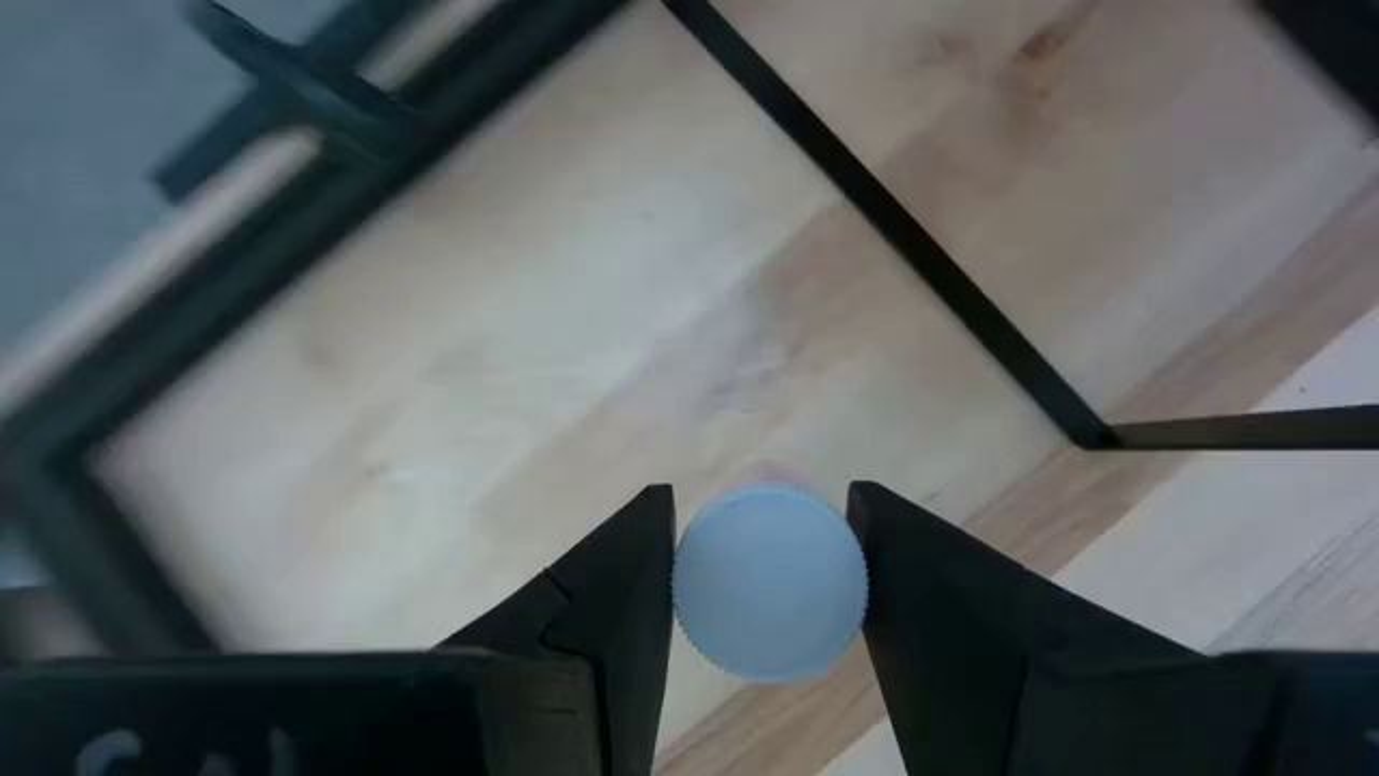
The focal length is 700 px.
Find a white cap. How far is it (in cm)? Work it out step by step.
Pixel: (768, 578)
Opposite edges: (770, 486), (770, 682)
Size in pixels = 682 − 486 = 196 px
True size ≈ 2.6 cm
Depth = focal length × true size / size in pixels = 700 × 2.6 / 196 = 9.3 cm
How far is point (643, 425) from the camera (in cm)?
22.2
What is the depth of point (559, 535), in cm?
22.1
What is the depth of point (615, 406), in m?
0.223
